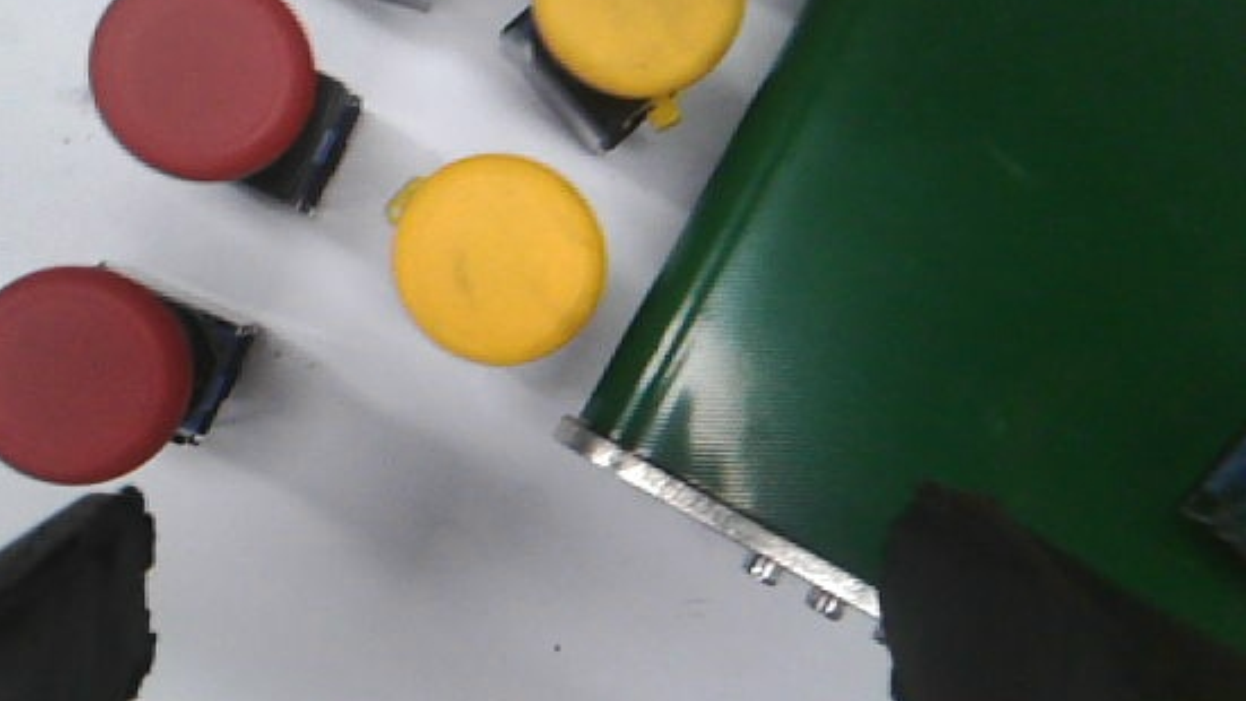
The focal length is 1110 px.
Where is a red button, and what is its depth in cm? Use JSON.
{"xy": [200, 66], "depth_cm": 19.2}
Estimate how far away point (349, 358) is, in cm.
26.9
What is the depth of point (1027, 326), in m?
0.21
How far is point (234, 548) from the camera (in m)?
0.27
